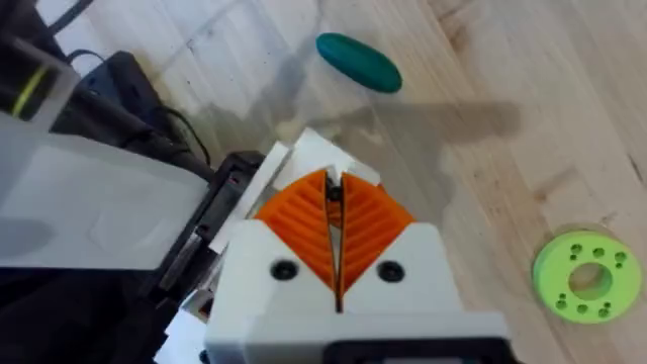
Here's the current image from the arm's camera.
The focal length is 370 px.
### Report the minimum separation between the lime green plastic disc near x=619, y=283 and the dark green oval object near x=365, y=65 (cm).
20.4

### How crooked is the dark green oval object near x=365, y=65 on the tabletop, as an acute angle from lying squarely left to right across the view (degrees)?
27

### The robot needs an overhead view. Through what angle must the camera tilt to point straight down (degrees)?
13

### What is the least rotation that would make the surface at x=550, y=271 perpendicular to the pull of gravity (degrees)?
3

